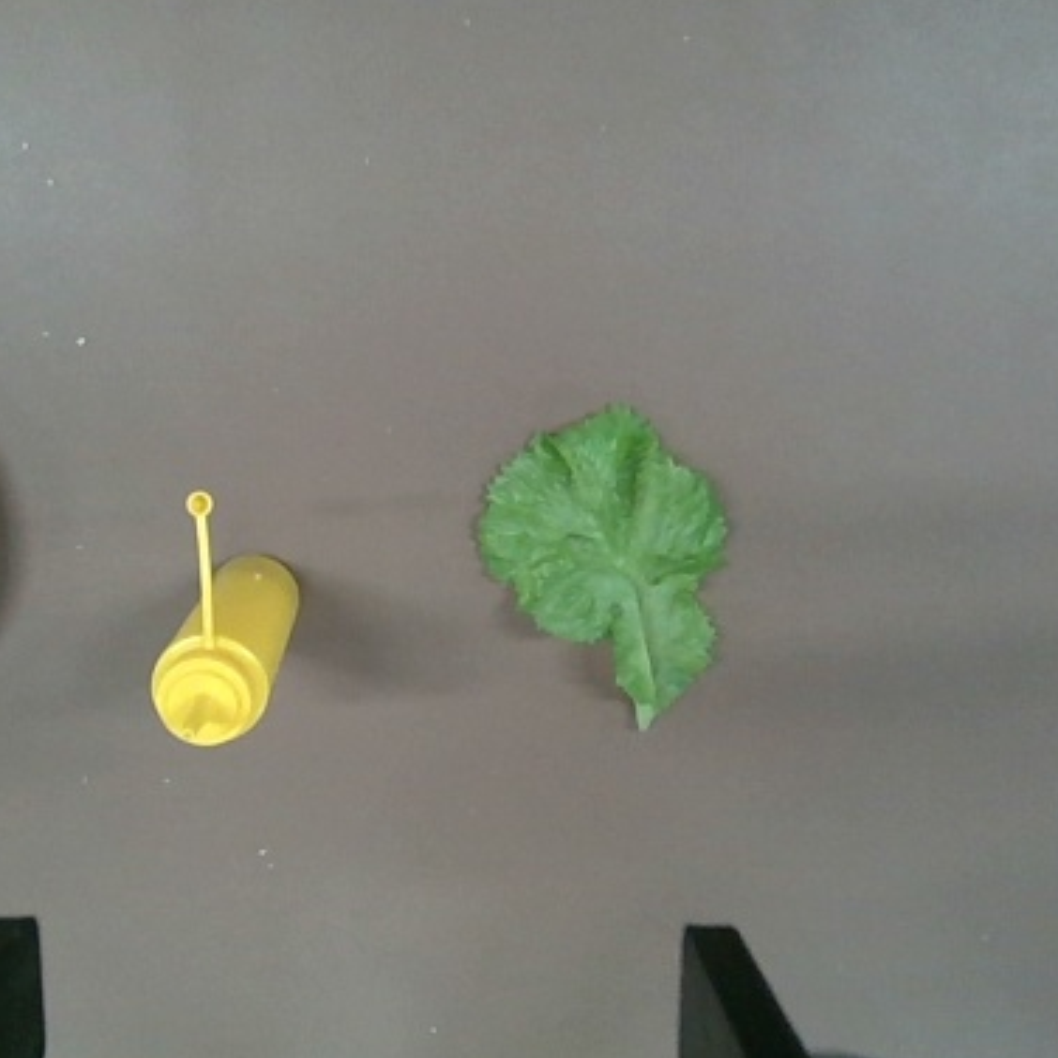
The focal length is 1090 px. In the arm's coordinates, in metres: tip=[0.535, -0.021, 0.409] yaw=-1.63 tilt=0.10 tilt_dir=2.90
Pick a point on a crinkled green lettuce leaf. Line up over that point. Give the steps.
Crinkled green lettuce leaf: pixel (606, 547)
Spot straight below the gripper: (428, 496)
Error right in the image ≈ 0.091 m
Error up in the image ≈ -0.026 m
Image right, in the arm's axes = (cos(yaw), sin(yaw)) = (cos(-1.63), sin(-1.63)) = (-0.059, -0.998)
Image up, in the arm's axes = (-sin(yaw), cos(yaw)) = (0.998, -0.059)
Move = error right × image right + error up × image up = 0.091 × (-0.059, -0.998) + (-0.026) × (0.998, -0.059) = (-0.031, -0.089) m
New position = tip + move = (0.535, -0.021) + (-0.031, -0.089) = (0.504, -0.110) m
Length of the move = √((-0.031)² + (-0.089)²) = 0.094 m
Lined up before moving (within 0.02 m)? 0.094 ≥ 0.02, so no
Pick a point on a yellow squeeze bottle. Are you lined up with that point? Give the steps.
Yellow squeeze bottle: pixel (226, 654)
Spot straight below the gripper: (428, 496)
Error right in the image ≈ -0.080 m
Error up in the image ≈ -0.041 m
Image right, in the arm's axes = (cos(yaw), sin(yaw)) = (cos(-1.63), sin(-1.63)) = (-0.059, -0.998)
Image up, in the arm's axes = (-sin(yaw), cos(yaw)) = (0.998, -0.059)
Move = error right × image right + error up × image up = -0.080 × (-0.059, -0.998) + (-0.041) × (0.998, -0.059) = (-0.036, 0.082) m
New position = tip + move = (0.535, -0.021) + (-0.036, 0.082) = (0.499, 0.061) m
Length of the move = √((-0.036)² + 0.082²) = 0.090 m
Lined up (within 0.02 m)? 0.090 ≥ 0.02, so no
